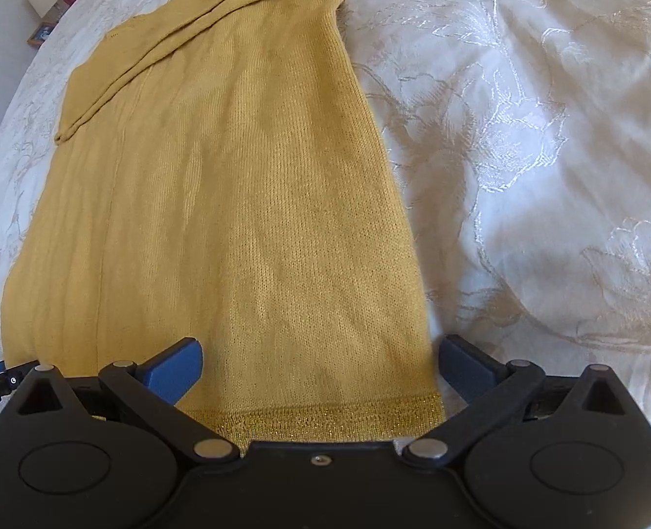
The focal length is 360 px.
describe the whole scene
A mustard-yellow knit garment with a glittery gold band at its edge is laid out on a pale, shiny floral bedspread. A black two-fingered gripper with blue pads is open along the bottom of the view, with the garment's edge between its fingers. A few partly visible items sit in the top left corner.
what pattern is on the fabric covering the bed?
It has a shiny floral design with flowers and stems.
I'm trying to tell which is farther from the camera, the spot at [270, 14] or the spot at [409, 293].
the spot at [270, 14]
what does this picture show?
An open black gripper in front of a yellow knit garment lying on a whitish floral bedspread.
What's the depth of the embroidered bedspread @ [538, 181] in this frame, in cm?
~11.2cm
